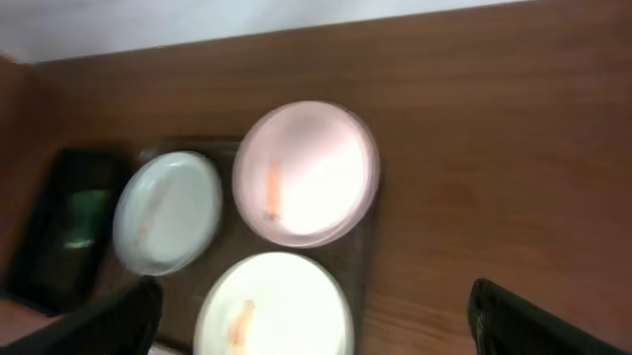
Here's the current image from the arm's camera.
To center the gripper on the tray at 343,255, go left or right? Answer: I'd say right.
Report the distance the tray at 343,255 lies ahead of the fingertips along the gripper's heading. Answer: 0.24m from the fingertips.
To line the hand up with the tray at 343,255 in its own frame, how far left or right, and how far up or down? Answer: Shift 0.03m right and 0.18m down.
